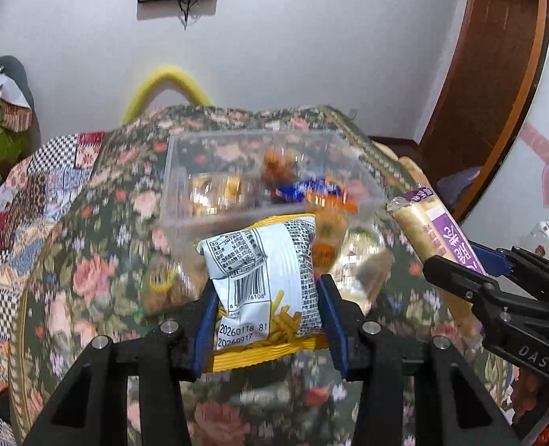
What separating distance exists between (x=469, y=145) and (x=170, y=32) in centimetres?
222.5

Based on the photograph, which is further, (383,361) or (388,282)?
(388,282)

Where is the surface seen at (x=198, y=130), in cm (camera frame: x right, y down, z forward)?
(-16.1, -19.7, 47.7)

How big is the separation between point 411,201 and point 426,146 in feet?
7.565

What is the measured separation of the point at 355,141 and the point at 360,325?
539 millimetres

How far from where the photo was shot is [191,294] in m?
0.201

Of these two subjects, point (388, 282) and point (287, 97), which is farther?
point (287, 97)

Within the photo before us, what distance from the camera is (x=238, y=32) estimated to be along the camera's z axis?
101.2 centimetres

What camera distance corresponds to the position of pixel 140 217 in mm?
295

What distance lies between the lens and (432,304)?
253 mm

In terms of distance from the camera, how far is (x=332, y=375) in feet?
0.638

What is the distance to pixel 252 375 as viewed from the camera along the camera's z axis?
19.0cm

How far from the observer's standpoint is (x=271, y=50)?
3.763 ft

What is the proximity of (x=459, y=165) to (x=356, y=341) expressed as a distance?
7.260 feet

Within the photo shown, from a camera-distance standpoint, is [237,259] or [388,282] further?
[388,282]

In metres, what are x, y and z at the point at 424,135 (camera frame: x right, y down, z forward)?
(1.418, -0.820, 1.894)

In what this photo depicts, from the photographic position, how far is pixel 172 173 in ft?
0.855

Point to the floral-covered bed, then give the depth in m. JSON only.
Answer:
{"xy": [104, 240], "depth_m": 0.264}
